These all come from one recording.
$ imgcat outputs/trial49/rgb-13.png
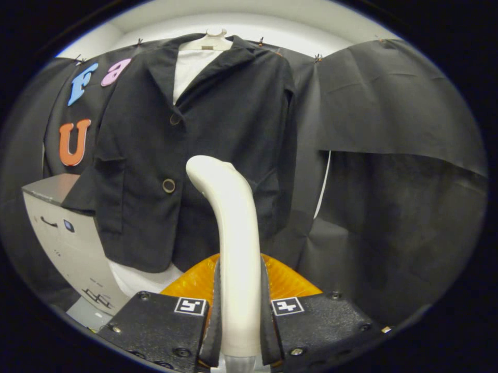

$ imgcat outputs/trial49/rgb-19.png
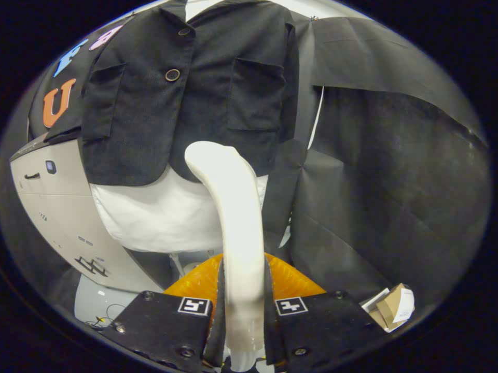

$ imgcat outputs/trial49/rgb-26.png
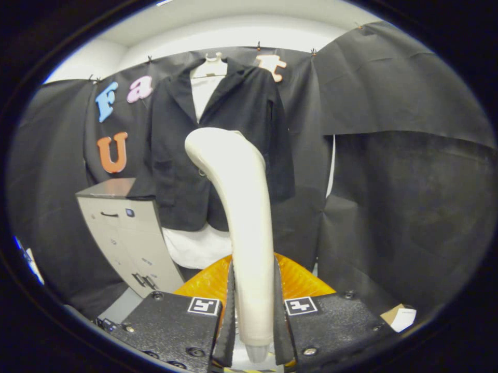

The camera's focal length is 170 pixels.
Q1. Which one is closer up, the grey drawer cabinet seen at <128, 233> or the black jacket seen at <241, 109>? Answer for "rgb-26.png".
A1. the black jacket

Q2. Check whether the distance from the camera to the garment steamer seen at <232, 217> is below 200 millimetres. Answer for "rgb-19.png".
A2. yes

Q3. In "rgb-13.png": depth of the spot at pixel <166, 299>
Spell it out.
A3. fifty-nine millimetres

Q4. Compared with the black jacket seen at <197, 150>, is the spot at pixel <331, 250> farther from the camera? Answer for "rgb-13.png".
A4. yes

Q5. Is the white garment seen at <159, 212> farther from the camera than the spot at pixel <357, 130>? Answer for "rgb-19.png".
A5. no

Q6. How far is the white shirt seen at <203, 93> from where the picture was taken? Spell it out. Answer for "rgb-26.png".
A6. four hundred sixteen millimetres

